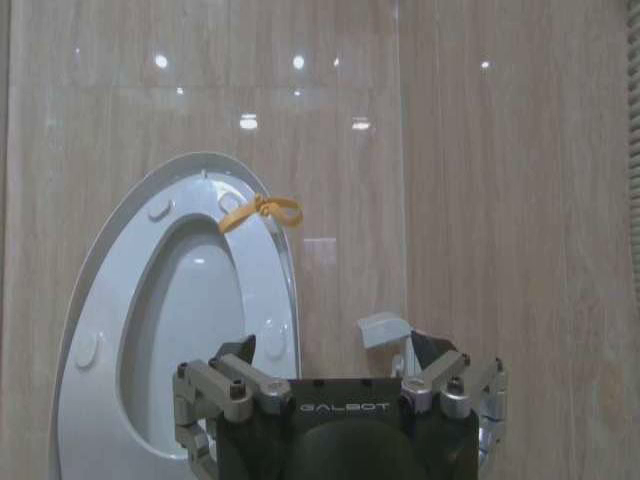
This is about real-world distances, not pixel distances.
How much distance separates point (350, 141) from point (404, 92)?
0.19 m

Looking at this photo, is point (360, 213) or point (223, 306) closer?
point (223, 306)

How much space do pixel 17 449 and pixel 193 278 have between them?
647mm

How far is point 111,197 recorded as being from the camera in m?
0.88

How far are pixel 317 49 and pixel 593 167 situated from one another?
789 millimetres

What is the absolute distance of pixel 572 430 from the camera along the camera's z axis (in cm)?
35.6

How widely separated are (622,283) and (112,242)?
2.467 feet

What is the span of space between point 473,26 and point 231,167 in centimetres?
49.6

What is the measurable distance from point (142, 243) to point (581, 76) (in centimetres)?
68.2

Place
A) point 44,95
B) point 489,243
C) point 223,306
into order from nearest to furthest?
point 489,243
point 223,306
point 44,95

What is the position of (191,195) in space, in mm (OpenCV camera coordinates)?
(-254, -70, 623)

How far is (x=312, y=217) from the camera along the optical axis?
3.039 feet

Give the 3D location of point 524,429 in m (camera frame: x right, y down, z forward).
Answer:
(0.277, 0.191, 0.436)

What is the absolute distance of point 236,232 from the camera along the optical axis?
590mm

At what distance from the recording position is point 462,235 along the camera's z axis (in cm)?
59.8

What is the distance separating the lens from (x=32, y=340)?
0.83m

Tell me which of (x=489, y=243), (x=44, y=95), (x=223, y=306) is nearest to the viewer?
(x=489, y=243)

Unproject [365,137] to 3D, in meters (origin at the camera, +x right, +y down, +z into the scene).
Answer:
(0.126, -0.235, 0.954)

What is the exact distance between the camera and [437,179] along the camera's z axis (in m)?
0.70

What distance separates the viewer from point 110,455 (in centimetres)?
49.3

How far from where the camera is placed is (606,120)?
31.4cm

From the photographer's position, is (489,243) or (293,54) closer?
(489,243)

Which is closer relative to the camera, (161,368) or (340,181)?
(161,368)
